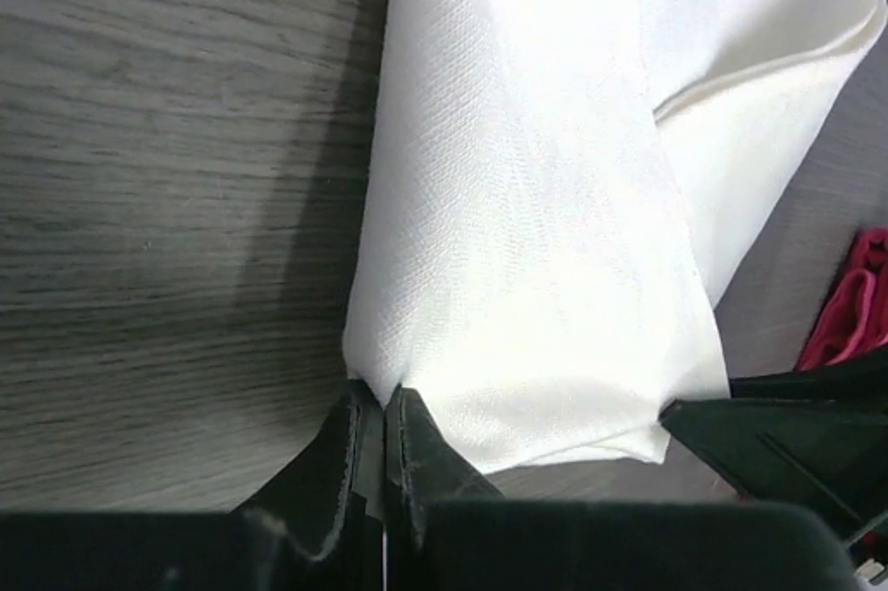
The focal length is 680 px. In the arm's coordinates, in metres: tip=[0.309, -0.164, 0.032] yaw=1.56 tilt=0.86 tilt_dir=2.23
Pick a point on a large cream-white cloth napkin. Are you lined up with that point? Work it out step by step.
Large cream-white cloth napkin: pixel (614, 69)
Going straight down, the gripper lands at: (323, 365)
Gap right in the picture ≈ 0.101 m
Gap up in the picture ≈ 0.065 m
Picture right, in the arm's axes = (cos(yaw), sin(yaw)) = (cos(1.56), sin(1.56)) = (0.011, 1.000)
Picture up, in the arm's axes = (-sin(yaw), cos(yaw)) = (-1.000, 0.011)
Move = gap right × picture right + gap up × picture up = 0.101 × (0.011, 1.000) + 0.065 × (-1.000, 0.011) = (-0.064, 0.102) m
New position = tip + move = (0.309, -0.164) + (-0.064, 0.102) = (0.245, -0.062) m
Distance to move = √((-0.064)² + 0.102²) = 0.120 m
Lined up (within 0.02 m)? 0.120 ≥ 0.02, so no
